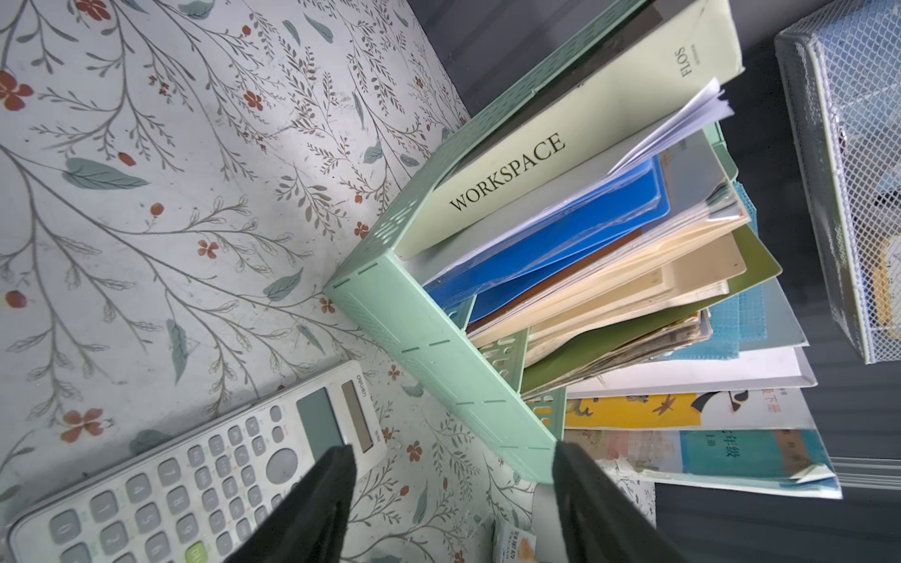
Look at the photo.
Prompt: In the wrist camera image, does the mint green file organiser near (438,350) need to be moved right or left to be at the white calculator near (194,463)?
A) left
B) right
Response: A

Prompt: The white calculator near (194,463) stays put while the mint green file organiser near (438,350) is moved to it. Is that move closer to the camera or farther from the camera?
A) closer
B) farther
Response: A

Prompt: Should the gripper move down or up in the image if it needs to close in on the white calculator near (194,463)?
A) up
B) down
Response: B

